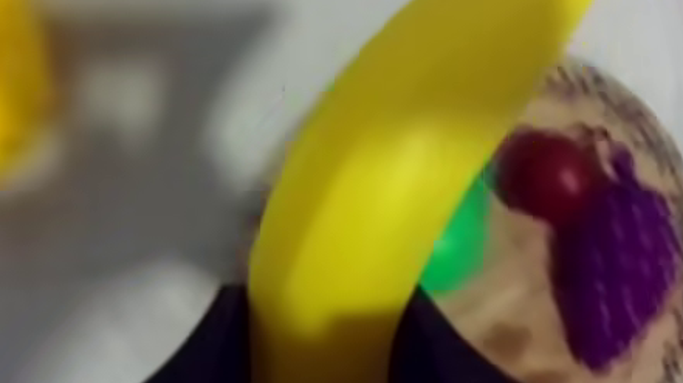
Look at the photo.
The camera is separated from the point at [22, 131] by 31.1 cm.
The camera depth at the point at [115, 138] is 32.5 cm.
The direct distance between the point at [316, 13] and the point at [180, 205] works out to 13.5 cm.
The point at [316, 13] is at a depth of 33.6 cm.
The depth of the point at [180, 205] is 33.3 cm.
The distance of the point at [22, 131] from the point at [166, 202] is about 9.7 cm.
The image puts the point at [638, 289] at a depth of 32.7 cm.
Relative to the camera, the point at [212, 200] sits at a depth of 33.5 cm.
